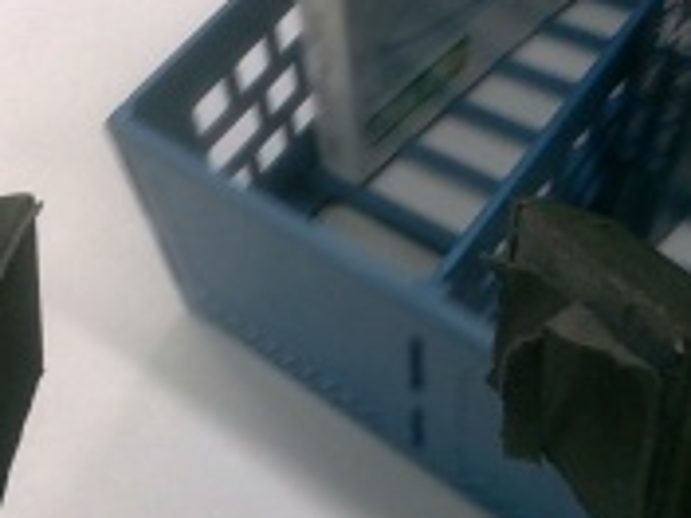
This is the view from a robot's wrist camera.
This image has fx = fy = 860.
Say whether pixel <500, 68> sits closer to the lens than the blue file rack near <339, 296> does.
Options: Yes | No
No

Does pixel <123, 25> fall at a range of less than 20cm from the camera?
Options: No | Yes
No

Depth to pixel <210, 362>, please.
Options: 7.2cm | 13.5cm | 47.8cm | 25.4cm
25.4cm

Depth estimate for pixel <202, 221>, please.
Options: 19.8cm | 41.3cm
19.8cm

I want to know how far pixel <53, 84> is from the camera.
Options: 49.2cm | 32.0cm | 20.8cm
32.0cm

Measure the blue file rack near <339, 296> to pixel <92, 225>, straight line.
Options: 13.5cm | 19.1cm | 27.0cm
13.5cm

